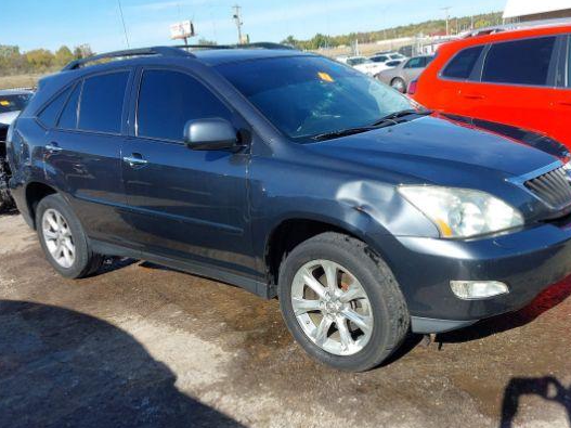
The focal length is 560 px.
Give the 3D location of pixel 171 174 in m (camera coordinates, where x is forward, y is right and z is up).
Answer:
(3.61, -0.73, 0.25)

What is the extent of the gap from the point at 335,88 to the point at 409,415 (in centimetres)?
222

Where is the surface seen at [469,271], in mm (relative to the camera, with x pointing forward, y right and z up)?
(2545, 847, -264)

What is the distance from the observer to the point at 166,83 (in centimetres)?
380

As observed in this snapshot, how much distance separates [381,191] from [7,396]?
2395 millimetres

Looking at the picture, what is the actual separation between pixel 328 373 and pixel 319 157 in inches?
46.9

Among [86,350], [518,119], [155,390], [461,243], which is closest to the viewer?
[461,243]

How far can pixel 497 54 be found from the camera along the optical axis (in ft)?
18.9

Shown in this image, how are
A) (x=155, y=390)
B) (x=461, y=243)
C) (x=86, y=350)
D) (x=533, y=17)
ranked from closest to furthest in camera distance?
(x=461, y=243) → (x=155, y=390) → (x=86, y=350) → (x=533, y=17)

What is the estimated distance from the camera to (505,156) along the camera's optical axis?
9.94 ft

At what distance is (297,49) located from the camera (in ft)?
14.6

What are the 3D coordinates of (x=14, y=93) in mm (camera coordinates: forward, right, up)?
(9219, -4356, 1934)

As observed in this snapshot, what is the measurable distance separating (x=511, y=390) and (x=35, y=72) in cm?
5294

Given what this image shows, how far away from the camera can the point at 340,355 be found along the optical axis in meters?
3.06

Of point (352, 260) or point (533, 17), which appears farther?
point (533, 17)

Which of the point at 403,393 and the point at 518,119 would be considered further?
the point at 518,119

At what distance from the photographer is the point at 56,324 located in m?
4.10

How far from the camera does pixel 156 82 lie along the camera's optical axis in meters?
3.86

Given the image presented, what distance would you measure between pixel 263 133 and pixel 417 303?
4.24 feet

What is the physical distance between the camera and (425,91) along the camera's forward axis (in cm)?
644

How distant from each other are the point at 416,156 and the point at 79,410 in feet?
7.32

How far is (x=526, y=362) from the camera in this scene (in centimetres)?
298

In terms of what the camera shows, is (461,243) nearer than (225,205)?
Yes
